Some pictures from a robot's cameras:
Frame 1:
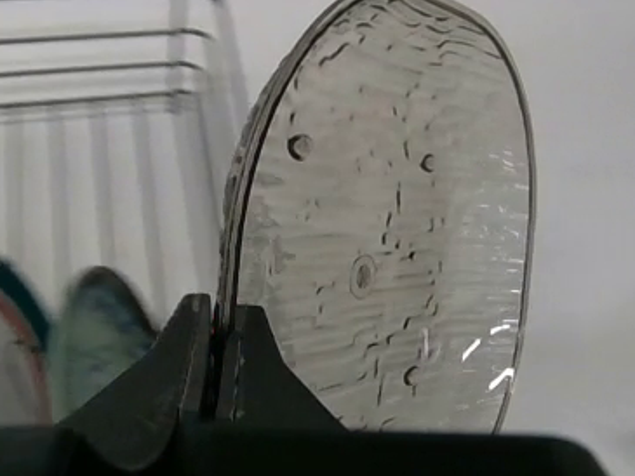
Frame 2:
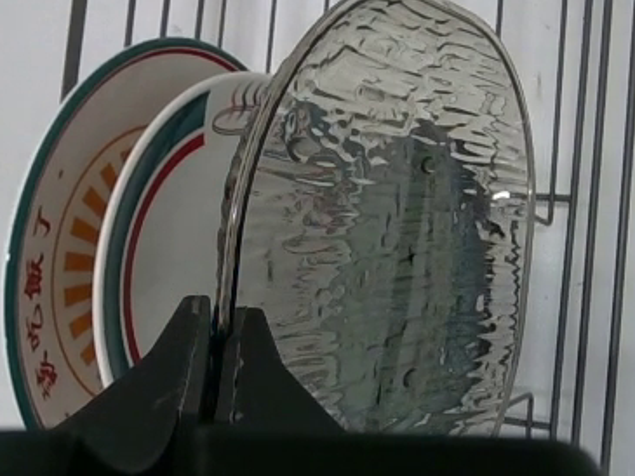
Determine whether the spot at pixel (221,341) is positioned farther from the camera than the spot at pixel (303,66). No.
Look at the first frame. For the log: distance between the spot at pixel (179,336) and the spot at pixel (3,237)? 39.3 centimetres.
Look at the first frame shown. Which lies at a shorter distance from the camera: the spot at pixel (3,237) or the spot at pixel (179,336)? The spot at pixel (179,336).
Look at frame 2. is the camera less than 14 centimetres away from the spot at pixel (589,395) No.
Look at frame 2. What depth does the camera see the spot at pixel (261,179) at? 15.9 centimetres.
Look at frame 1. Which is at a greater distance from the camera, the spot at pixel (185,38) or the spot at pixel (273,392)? The spot at pixel (185,38).
